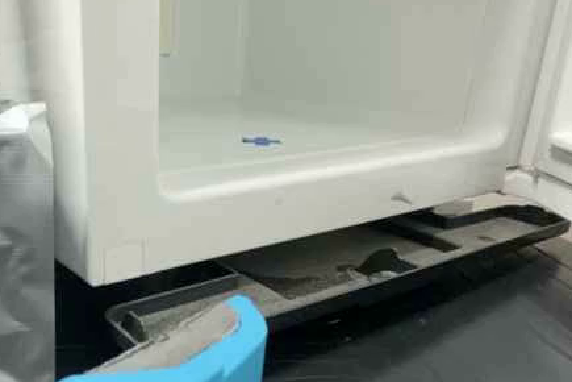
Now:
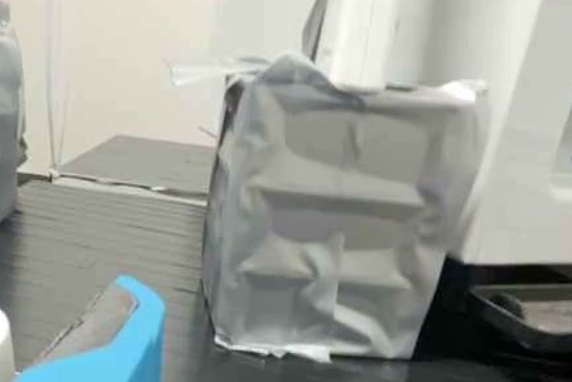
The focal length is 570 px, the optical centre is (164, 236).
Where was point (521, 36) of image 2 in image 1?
[76, 48]
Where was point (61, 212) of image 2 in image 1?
out of view
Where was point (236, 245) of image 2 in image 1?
out of view
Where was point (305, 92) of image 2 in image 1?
out of view
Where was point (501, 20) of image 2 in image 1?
[61, 31]
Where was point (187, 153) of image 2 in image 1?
out of view
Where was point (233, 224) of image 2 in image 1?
out of view
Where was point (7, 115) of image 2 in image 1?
out of view
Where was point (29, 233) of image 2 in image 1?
out of view
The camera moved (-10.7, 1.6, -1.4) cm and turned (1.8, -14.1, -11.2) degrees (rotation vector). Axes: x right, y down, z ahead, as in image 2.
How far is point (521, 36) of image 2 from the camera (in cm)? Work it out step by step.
Match in image 1: (76, 48)
Lens distortion: too large to triangulate
Depth by eye ≈ 22.7 cm
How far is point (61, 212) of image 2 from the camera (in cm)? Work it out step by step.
Match in image 1: out of view, so can't triangulate
Depth by eye ≈ 40.5 cm
